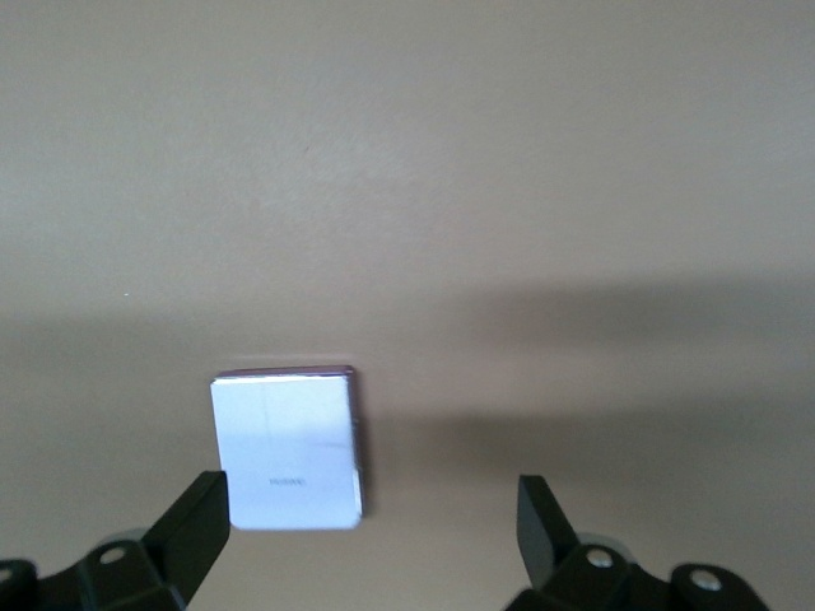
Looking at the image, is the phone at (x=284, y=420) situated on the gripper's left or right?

Left.

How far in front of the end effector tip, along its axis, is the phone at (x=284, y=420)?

93 mm.

